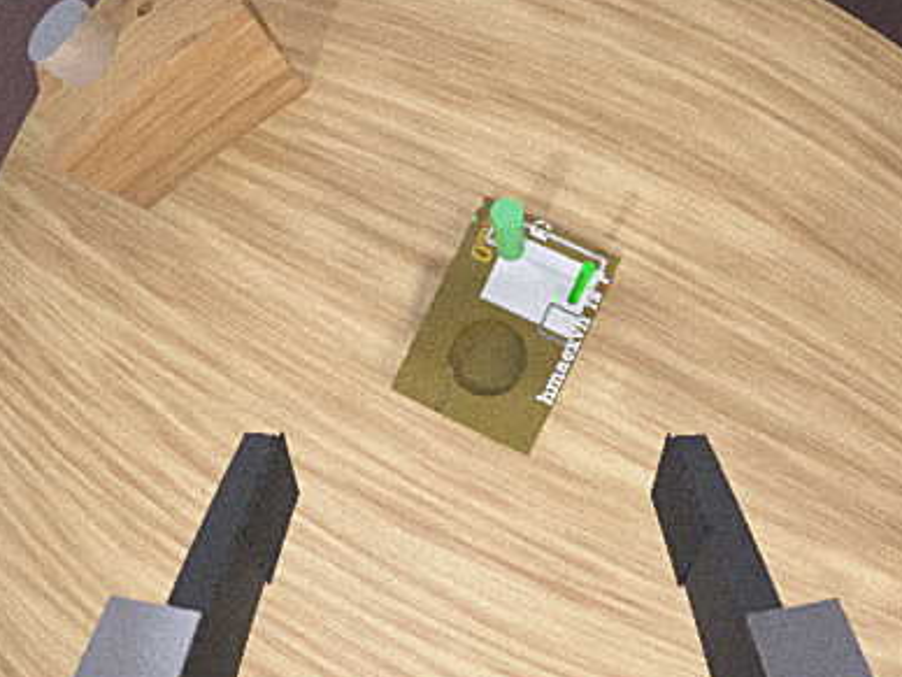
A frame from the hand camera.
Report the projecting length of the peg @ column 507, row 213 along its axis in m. 0.044
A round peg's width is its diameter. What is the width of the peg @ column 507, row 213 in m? 0.010
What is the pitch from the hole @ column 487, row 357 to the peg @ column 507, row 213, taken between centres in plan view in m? 0.042
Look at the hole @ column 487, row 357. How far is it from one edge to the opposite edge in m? 0.029
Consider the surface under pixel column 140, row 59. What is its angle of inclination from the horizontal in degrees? 0
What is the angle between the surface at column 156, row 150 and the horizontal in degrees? 90
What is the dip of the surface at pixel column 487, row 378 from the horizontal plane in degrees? 0
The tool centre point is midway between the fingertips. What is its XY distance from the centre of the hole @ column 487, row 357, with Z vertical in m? 0.031
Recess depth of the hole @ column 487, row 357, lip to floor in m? 0.006
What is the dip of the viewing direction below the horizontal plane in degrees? 81
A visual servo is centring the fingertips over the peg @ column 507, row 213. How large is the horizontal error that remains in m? 0.072
